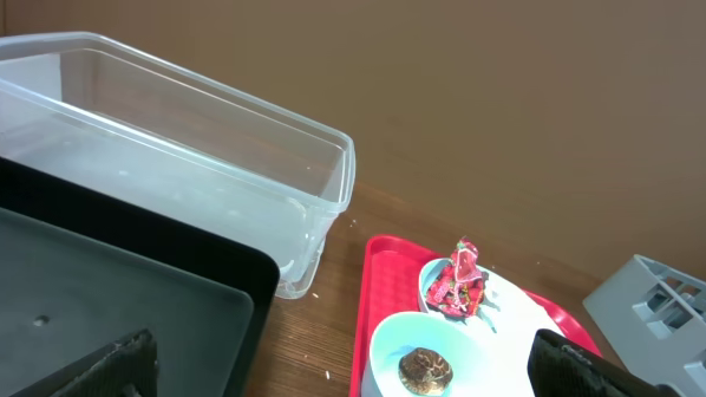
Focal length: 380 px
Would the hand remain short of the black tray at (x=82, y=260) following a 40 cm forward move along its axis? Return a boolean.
False
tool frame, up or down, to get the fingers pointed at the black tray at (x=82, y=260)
Move the gripper down.
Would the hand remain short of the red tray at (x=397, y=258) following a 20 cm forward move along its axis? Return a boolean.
True
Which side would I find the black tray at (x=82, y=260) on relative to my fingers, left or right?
I'd say left.
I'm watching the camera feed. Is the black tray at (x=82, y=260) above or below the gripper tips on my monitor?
The black tray at (x=82, y=260) appears above the gripper tips in the picture.
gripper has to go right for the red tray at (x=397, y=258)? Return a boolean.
True
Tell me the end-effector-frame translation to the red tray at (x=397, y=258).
The gripper should go 6.1 cm to the right, 18.3 cm down and 32.8 cm forward.
